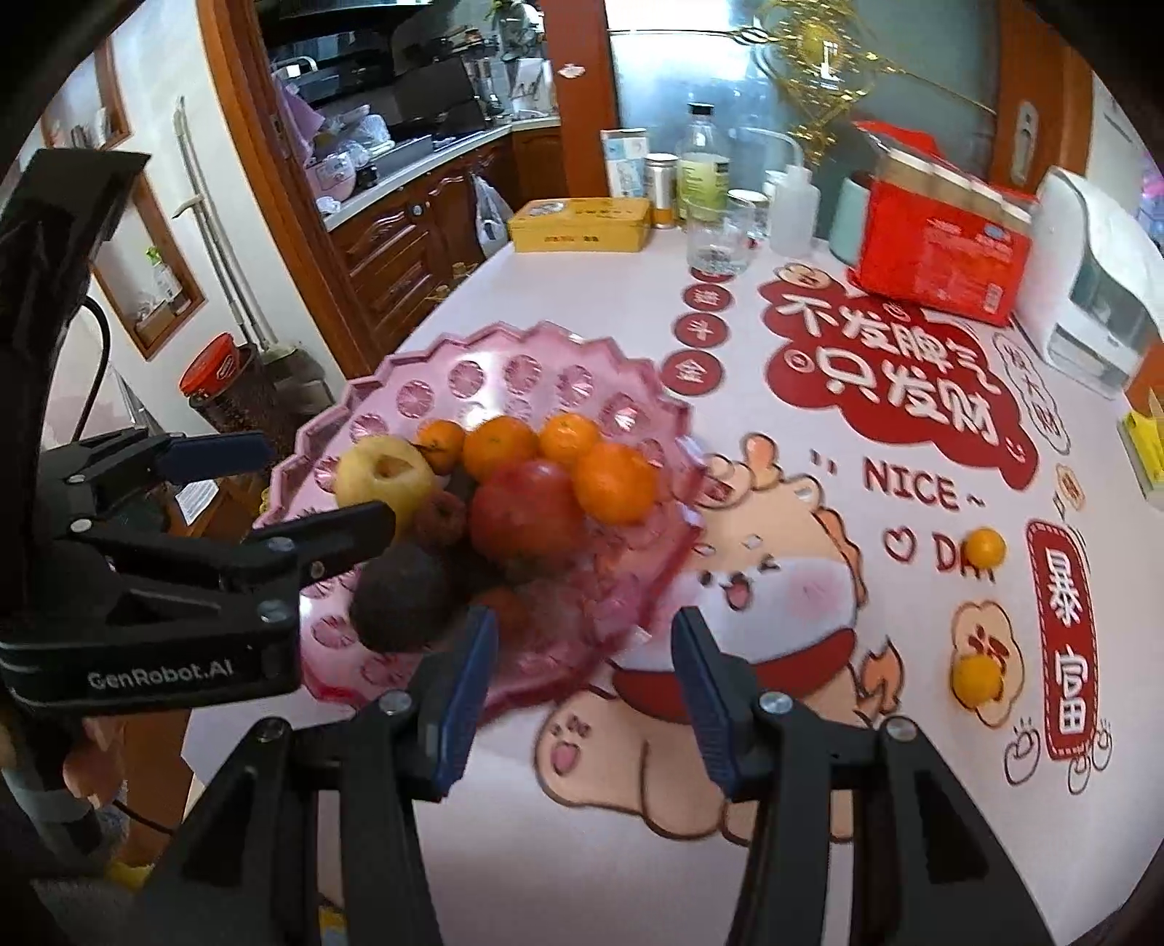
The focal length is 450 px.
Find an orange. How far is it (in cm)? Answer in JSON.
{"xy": [612, 477], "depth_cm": 21.5}
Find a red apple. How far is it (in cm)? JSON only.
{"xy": [527, 514], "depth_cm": 22.1}
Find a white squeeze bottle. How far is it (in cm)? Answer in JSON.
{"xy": [798, 201], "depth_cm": 42.3}
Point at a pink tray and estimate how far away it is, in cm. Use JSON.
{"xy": [539, 372], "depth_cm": 31.1}
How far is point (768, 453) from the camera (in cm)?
30.6
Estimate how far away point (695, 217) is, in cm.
42.1
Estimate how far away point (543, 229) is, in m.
0.51
